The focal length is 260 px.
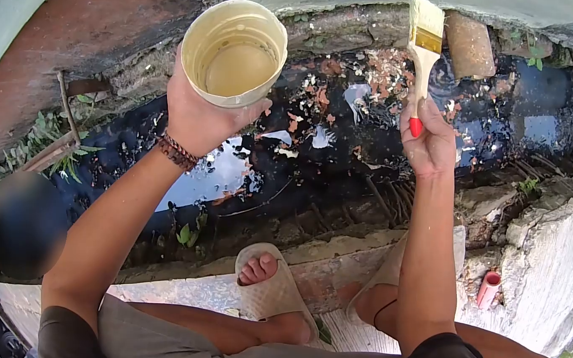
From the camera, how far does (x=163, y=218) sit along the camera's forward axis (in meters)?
0.780

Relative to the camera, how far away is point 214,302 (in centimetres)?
52.5

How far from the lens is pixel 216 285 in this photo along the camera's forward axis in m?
0.513

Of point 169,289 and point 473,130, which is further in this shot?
point 473,130

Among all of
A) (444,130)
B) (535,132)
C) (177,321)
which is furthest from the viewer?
(535,132)

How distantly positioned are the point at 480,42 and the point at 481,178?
44.0cm

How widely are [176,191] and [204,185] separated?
0.326 feet

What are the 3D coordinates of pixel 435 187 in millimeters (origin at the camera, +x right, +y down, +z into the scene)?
(197, 10, 303)

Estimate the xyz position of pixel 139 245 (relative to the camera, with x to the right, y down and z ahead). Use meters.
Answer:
(-0.498, 0.209, 0.741)

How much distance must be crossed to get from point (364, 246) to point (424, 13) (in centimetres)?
42.4

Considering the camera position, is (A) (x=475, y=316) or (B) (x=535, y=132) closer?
(A) (x=475, y=316)

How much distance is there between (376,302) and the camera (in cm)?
42.4

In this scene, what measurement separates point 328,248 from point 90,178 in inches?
34.58

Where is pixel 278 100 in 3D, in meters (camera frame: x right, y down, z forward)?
(-0.027, -0.214, 0.685)

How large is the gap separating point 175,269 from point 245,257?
0.709 ft

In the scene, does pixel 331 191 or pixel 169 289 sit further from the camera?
pixel 331 191

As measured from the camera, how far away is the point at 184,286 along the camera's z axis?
1.706 ft

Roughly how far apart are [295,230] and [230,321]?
340 mm

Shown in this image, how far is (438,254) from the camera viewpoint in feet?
0.916

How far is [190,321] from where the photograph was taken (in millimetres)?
260

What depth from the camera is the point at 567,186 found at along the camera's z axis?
1.532 ft

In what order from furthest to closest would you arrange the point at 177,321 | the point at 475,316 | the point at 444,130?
1. the point at 475,316
2. the point at 444,130
3. the point at 177,321

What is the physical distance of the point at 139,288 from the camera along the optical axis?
530 millimetres
